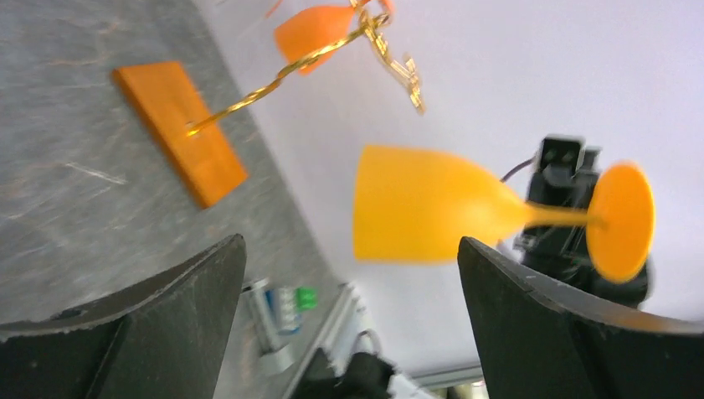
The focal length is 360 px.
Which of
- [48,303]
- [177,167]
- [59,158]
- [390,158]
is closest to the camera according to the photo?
[390,158]

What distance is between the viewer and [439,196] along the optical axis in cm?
21.7

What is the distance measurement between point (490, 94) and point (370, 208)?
53.8cm

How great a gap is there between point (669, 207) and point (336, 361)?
0.667m

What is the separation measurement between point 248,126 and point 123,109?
262 millimetres

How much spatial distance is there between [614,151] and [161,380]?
2.469ft

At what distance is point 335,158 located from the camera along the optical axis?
0.776 m

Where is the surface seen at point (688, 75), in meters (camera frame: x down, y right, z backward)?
(-0.198, 0.538, -0.566)

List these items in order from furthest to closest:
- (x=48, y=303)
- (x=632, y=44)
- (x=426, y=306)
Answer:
(x=426, y=306) > (x=632, y=44) > (x=48, y=303)

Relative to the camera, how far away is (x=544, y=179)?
1.168ft

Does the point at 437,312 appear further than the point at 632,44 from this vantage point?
Yes

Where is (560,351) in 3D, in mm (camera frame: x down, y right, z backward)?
(32, 44, -75)

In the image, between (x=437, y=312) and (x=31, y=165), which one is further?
(x=437, y=312)

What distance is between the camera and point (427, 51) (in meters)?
0.664

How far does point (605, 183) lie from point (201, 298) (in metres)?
0.239

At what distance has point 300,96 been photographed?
75.7 centimetres

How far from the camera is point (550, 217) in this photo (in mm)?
235

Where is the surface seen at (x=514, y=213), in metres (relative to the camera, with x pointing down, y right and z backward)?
(0.009, 0.102, -0.224)

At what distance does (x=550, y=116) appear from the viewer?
2.096 feet

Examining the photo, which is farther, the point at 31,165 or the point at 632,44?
the point at 632,44

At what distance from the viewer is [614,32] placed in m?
0.578

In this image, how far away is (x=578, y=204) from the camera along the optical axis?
0.289 metres

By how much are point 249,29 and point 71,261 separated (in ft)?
1.858
